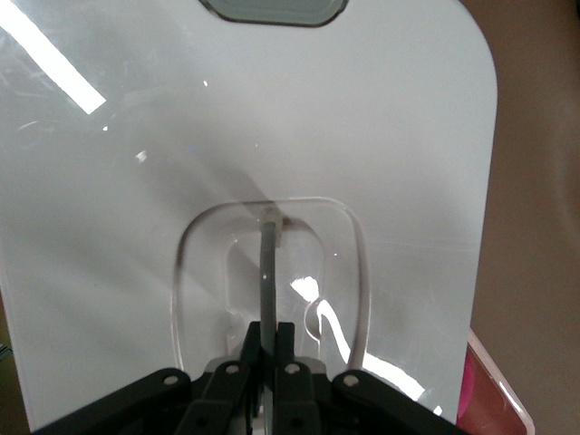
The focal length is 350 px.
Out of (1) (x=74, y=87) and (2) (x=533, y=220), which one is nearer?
(1) (x=74, y=87)

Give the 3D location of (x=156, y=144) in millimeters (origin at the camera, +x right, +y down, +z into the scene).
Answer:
(-59, -33, 152)

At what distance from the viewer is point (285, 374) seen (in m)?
0.11

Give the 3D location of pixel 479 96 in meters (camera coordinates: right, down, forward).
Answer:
(0.085, -0.057, 0.159)

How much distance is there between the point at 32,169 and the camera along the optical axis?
0.14m

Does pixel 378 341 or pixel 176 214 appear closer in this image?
pixel 176 214

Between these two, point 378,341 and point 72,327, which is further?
point 378,341

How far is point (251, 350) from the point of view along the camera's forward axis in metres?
0.13

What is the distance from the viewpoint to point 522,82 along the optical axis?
463mm

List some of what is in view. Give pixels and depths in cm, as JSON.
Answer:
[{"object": "thin handle", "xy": [266, 272], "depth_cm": 14.5}]

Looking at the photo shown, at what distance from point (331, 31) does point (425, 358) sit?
17.5cm

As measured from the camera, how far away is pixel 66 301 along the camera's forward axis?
0.525 feet

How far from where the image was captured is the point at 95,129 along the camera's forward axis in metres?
0.14

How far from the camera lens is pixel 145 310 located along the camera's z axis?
0.17 meters

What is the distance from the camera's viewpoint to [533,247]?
0.55 meters

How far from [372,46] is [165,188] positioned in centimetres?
11.0

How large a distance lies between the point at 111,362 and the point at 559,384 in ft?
2.67
